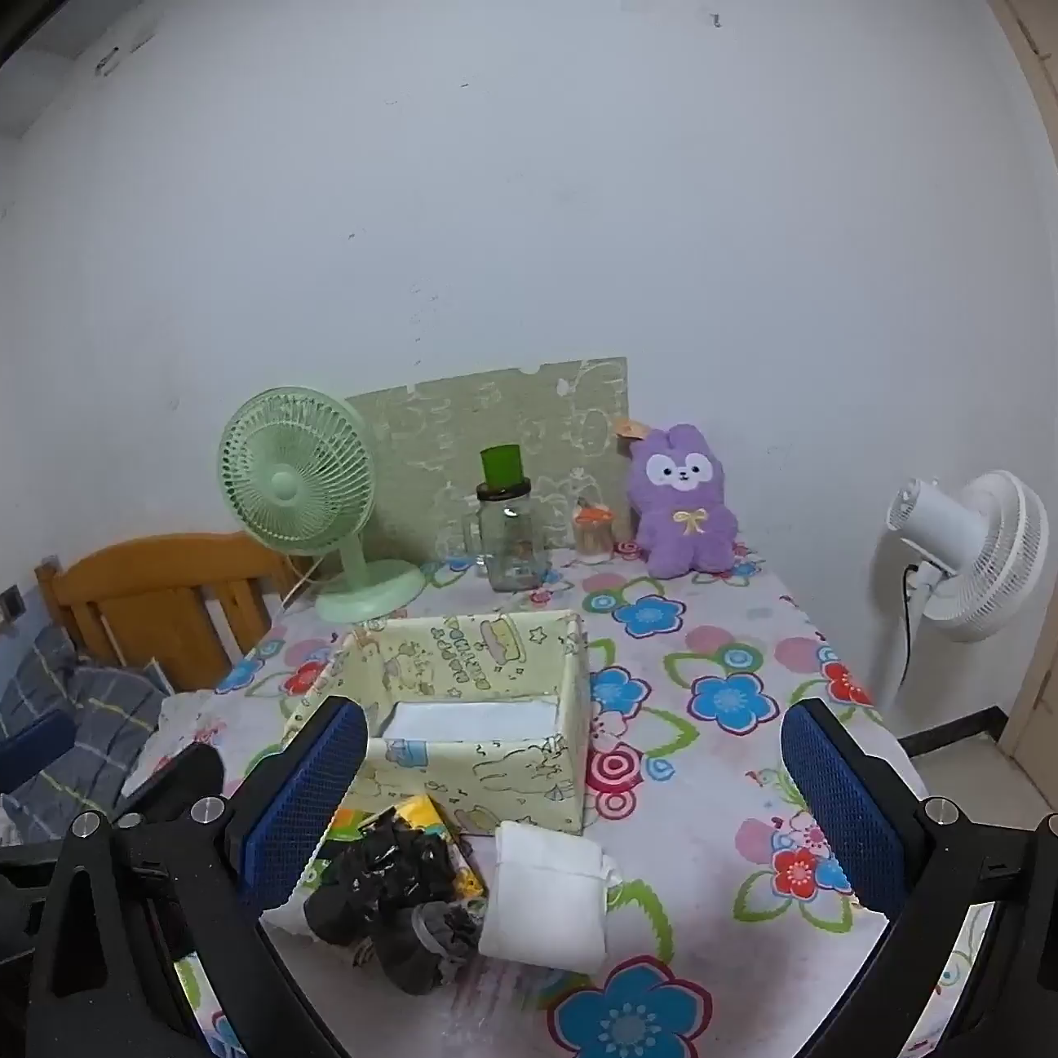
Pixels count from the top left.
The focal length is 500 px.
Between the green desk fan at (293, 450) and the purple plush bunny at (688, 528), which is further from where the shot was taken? The purple plush bunny.
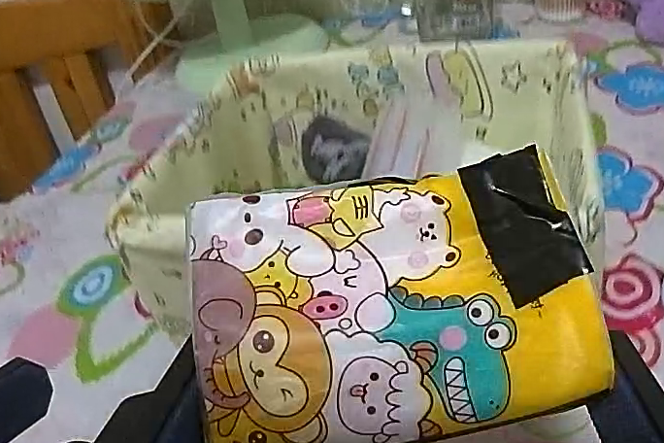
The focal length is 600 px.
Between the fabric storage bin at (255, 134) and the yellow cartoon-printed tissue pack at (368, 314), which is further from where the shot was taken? The fabric storage bin.
